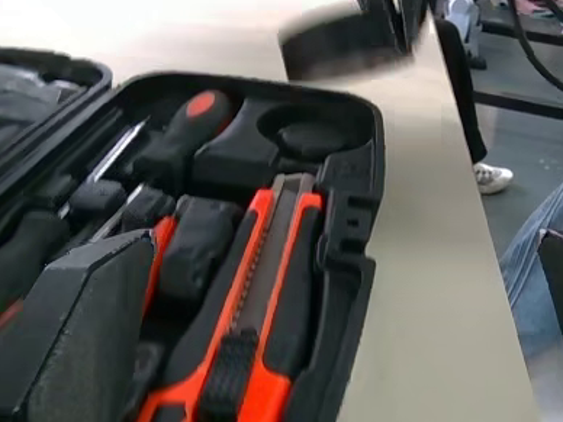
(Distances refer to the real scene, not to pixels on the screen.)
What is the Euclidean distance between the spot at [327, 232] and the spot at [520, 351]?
The actual distance between the spot at [327, 232] and the spot at [520, 351] is close to 79 mm.
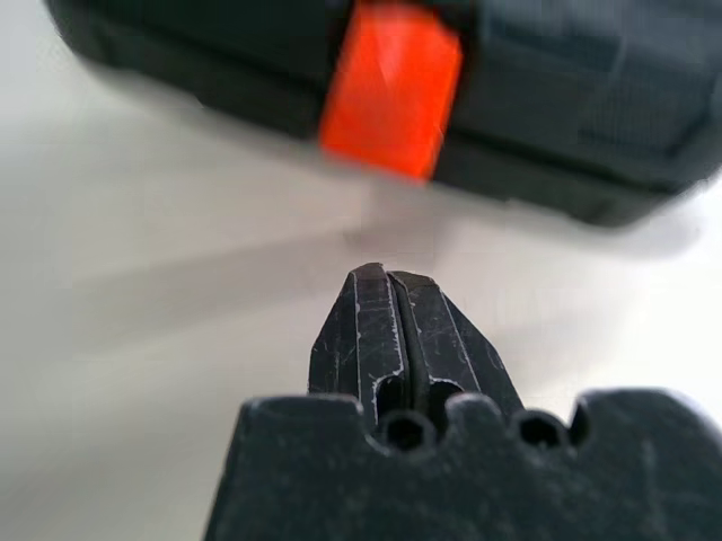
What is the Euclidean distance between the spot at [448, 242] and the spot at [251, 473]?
The actual distance between the spot at [448, 242] and the spot at [251, 473] is close to 109 mm.
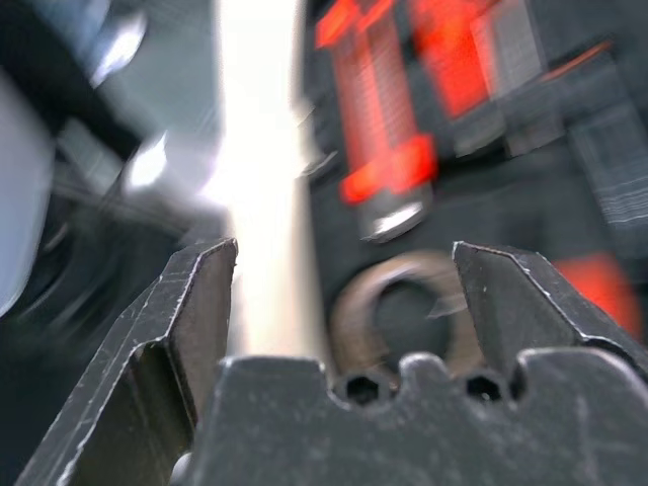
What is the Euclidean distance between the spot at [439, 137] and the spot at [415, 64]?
The actual distance between the spot at [439, 137] and the spot at [415, 64] is close to 45 mm.
